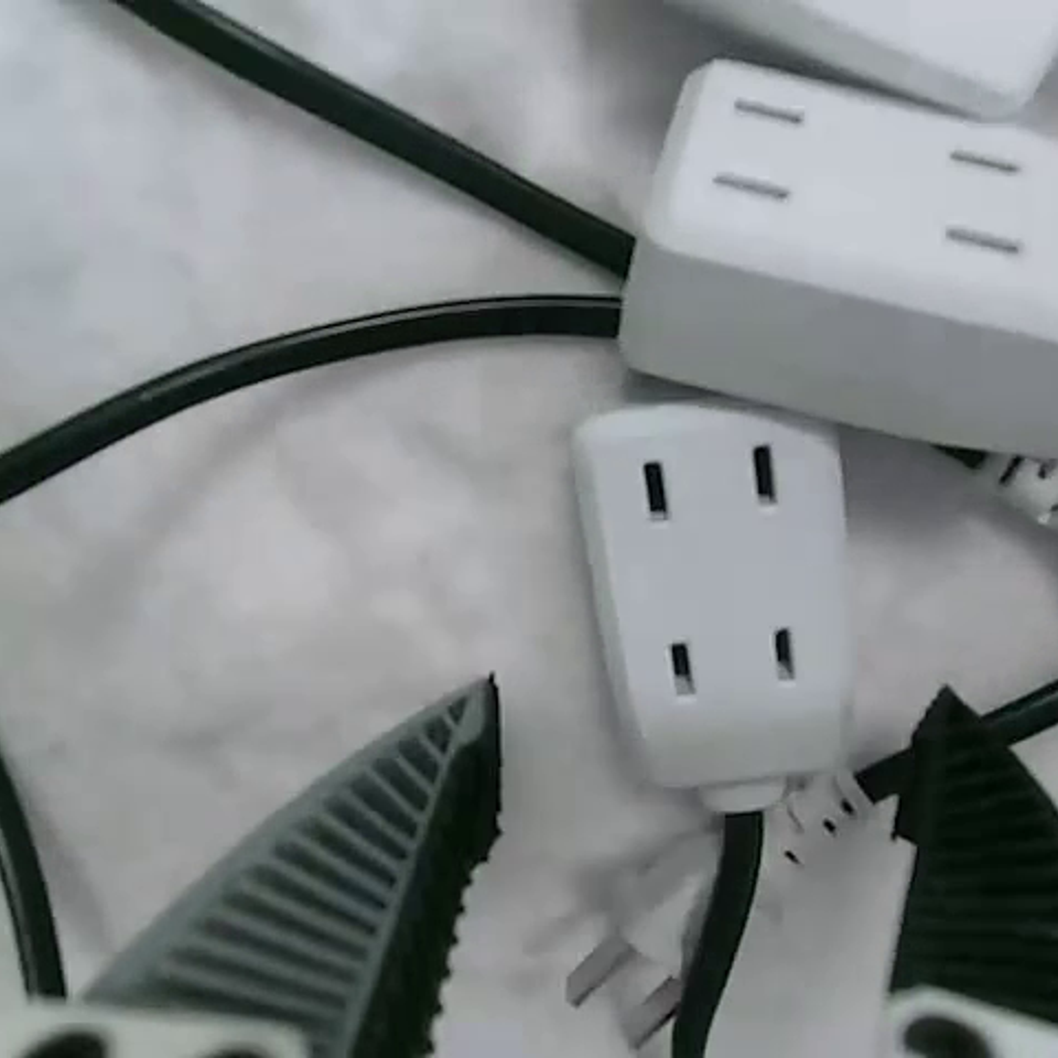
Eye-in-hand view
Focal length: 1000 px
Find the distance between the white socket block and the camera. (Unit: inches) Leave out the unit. 4.2
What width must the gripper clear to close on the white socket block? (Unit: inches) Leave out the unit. 1.1
